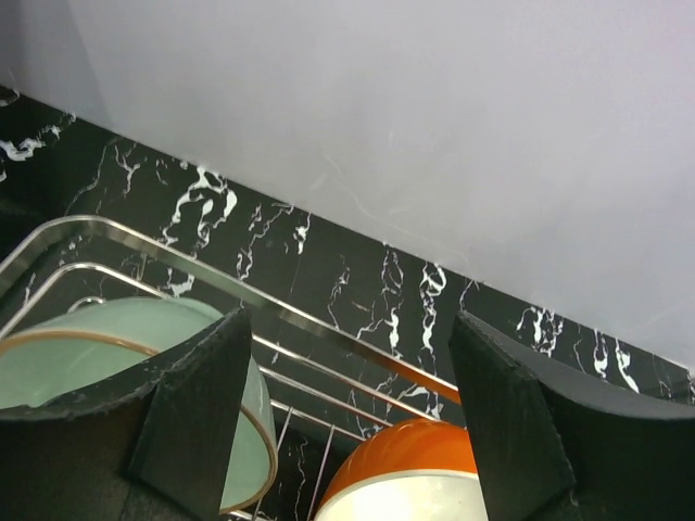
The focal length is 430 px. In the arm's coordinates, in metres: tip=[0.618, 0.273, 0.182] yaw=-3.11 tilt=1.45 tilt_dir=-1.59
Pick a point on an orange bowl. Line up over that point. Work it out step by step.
Orange bowl: at (414, 471)
Going straight down, the gripper lands at: (245, 418)
Error right in the picture ≈ 0.056 m
Error up in the picture ≈ -0.041 m
Picture right, in the arm's axes = (cos(yaw), sin(yaw)) = (cos(-3.11), sin(-3.11)) = (-1.000, -0.032)
Picture up, in the arm's axes = (-sin(yaw), cos(yaw)) = (0.032, -1.000)
Move = error right × picture right + error up × picture up = 0.056 × (-1.000, -0.032) + (-0.041) × (0.032, -1.000) = (-0.057, 0.039) m
Target = tip + move = (0.618, 0.273) + (-0.057, 0.039) = (0.561, 0.312) m
Distance to move = √((-0.057)² + 0.039²) = 0.069 m
Lined up before the move (within 0.02 m)? 0.069 ≥ 0.02, so no
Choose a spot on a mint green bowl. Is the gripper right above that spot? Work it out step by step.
Mint green bowl: at (76, 350)
Going straight down, the gripper lands at: (245, 418)
Error right in the picture ≈ -0.089 m
Error up in the picture ≈ 0.000 m
Picture right, in the arm's axes = (cos(yaw), sin(yaw)) = (cos(-3.11), sin(-3.11)) = (-1.000, -0.032)
Picture up, in the arm's axes = (-sin(yaw), cos(yaw)) = (0.032, -1.000)
Move = error right × picture right + error up × picture up = -0.089 × (-1.000, -0.032) + 0.000 × (0.032, -1.000) = (0.089, 0.003) m
Target = tip + move = (0.618, 0.273) + (0.089, 0.003) = (0.707, 0.276) m
Distance to move = √(0.089² + 0.003²) = 0.089 m
Lined up (within 0.02 m)? 0.089 ≥ 0.02, so no
